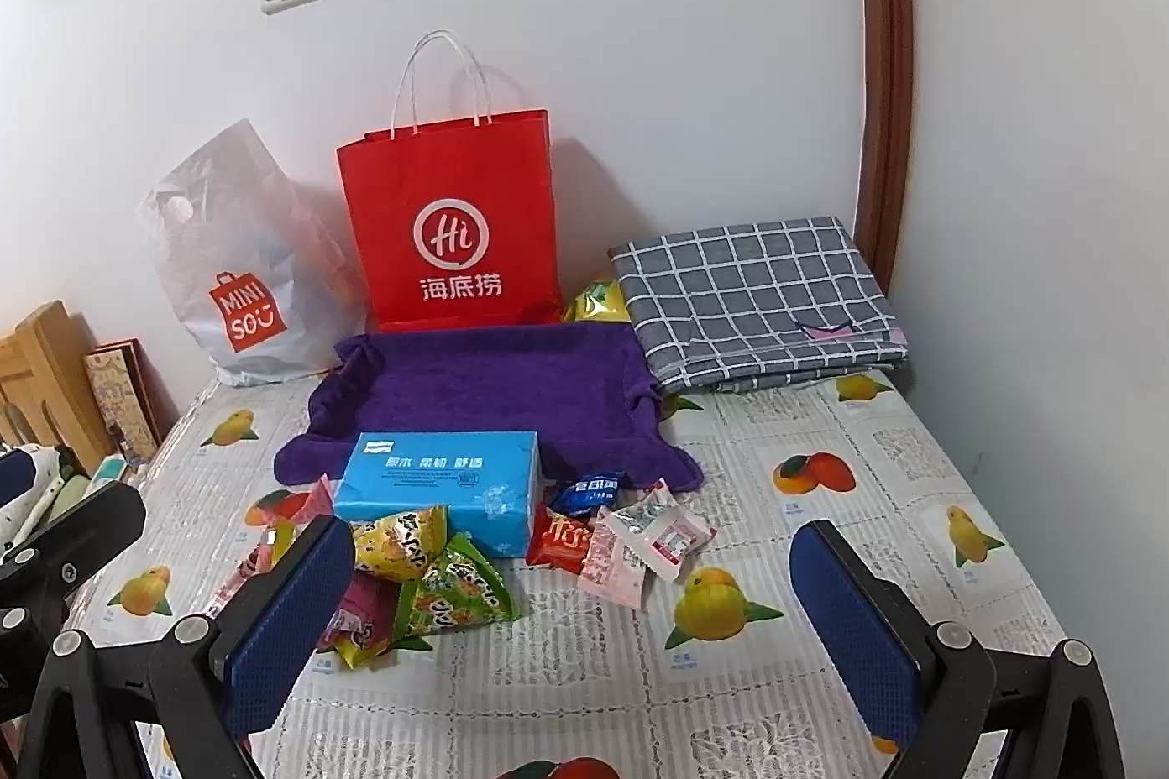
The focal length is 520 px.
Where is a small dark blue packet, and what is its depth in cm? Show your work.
Location: (597, 489)
Endpoints: (553, 509), (618, 483)
Size in pixels = √((618 - 553)² + (509 - 483)²) = 70 px
Actual size ≈ 5.7 cm
Distance = focal length · actual size / size in pixels = 520 · 5.7 / 70 = 42.3 cm
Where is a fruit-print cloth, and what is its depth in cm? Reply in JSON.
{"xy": [741, 755], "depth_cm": 23.6}
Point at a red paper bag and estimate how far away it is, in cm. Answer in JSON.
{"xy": [448, 201], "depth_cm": 51.8}
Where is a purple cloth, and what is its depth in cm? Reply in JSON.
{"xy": [579, 383], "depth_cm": 55.7}
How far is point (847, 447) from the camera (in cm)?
45.0
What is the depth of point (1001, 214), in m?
0.423
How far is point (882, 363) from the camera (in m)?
0.553
